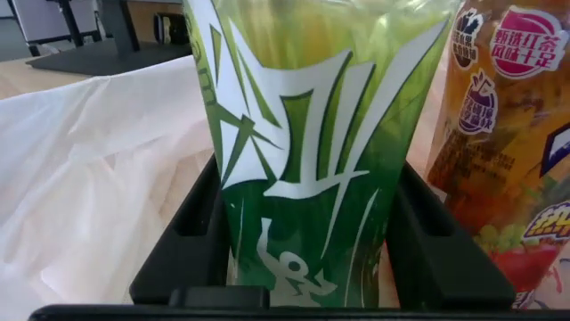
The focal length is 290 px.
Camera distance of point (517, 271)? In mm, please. Approximately 119 millimeters.
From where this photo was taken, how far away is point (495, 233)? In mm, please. Its depth is about 113 millimeters.
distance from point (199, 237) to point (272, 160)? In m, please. About 0.030 meters apart.
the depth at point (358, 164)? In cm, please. The camera is 7.3 centimeters from point (358, 164).
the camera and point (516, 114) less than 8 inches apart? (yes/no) Yes
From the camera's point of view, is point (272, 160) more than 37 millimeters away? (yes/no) Yes
